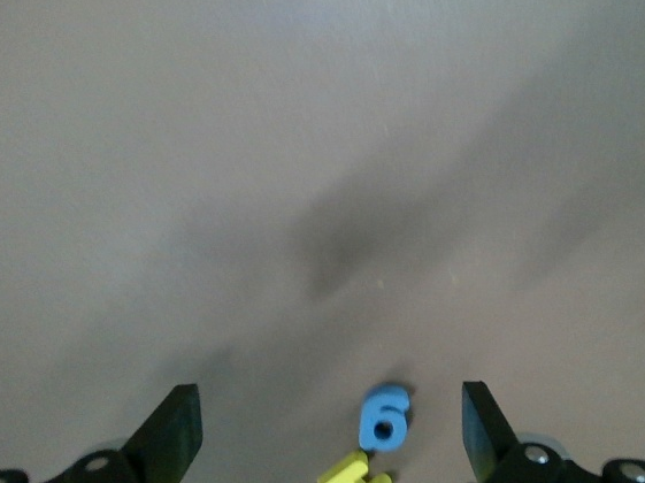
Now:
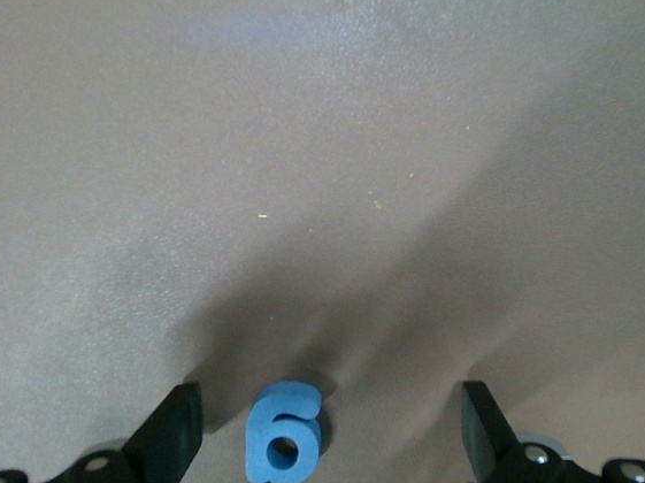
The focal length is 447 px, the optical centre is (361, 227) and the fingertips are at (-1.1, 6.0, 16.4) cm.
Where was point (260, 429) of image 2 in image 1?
[371, 415]
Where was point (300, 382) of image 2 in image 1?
[396, 386]
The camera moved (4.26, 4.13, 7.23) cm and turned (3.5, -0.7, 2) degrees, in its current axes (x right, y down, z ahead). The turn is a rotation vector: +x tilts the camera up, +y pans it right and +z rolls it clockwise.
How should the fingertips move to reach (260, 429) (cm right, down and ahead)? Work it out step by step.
Match in image 1: (371, 415)
Lens distortion: small
Without the rotation = (371, 415) rotated by (-3.5, 0.7, -2) degrees = (384, 448)
Shift in x = 384 - 260 = 124 px
Pixels from centre = 384 - 361 = 23 px
Depth = (focal length · move right - pixels from centre · move ahead) / shift = (447 · 4.26 - 23 · 7.23) / 124 = (1904.22 - 166.29) / 124 = 1737.93 / 124 = 14.0 cm
Right of the camera = (x - centre x) · depth / focal length = (260 - 361) · 14.0 / 447 = -3.2 cm
Down from the camera = (y - centre y) · depth / focal length = (429 - 227) · 14.0 / 447 = 6.3 cm
Offset = (right, down, depth) - fingertips = (-3.2, 6.3, 14.0) - (-1.1, 6.0, 16.4) = (-2.1, 0.3, -2.4) cm
Between the fingers? maybe
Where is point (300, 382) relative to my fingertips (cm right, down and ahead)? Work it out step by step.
Match in image 1: (396, 386)
Lens distortion: small
Without the rotation = (396, 386) rotated by (-3.5, 0.7, -2) degrees = (409, 416)
Shift in x = 409 - 300 = 109 px
Pixels from centre = 409 - 361 = 48 px
Depth = (focal length · move right - pixels from centre · move ahead) / shift = (447 · 4.26 - 48 · 7.23) / 109 = (1904.22 - 347.04) / 109 = 1557.18 / 109 = 14.3 cm
Right of the camera = (x - centre x) · depth / focal length = (300 - 361) · 14.3 / 447 = -2.0 cm
Down from the camera = (y - centre y) · depth / focal length = (382 - 227) · 14.3 / 447 = 5.0 cm
Offset = (right, down, depth) - fingertips = (-2.0, 5.0, 14.3) - (-1.1, 6.0, 16.4) = (-0.9, -1.0, -2.1) cm
Between the fingers? maybe
